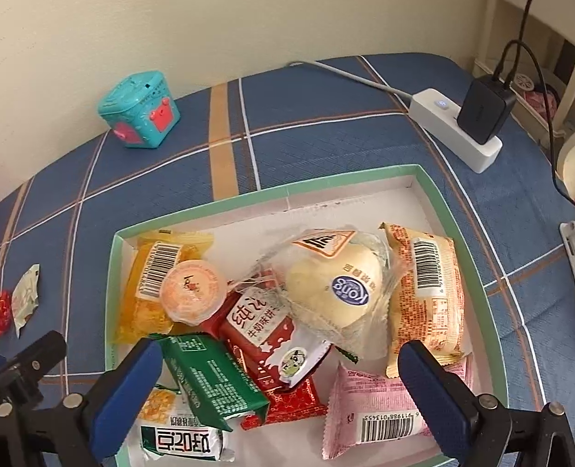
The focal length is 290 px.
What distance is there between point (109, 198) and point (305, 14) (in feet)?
1.24

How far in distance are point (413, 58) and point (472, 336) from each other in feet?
1.46

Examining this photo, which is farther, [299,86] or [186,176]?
[299,86]

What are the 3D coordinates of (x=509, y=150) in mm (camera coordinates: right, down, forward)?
(285, -113, 273)

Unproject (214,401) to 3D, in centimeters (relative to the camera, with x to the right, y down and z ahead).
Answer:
(-4.0, 9.2, 13.4)

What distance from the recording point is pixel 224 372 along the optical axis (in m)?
0.16

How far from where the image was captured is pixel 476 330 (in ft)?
0.58

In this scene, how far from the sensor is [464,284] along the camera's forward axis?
7.51 inches

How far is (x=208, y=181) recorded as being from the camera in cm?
28.7

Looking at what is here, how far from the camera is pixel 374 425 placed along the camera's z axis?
0.438 feet

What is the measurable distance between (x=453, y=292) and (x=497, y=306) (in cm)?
7.8

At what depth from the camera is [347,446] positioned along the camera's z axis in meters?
0.13

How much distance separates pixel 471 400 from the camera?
61 millimetres

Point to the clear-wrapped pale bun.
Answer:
(333, 287)

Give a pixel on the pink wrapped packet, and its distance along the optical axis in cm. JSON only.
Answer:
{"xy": [375, 412], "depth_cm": 13.7}

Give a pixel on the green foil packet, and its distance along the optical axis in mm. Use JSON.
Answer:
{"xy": [213, 377], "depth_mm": 151}

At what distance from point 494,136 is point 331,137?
0.638ft

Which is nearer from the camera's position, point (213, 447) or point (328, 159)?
point (213, 447)

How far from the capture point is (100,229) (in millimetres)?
281

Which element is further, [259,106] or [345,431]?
[259,106]
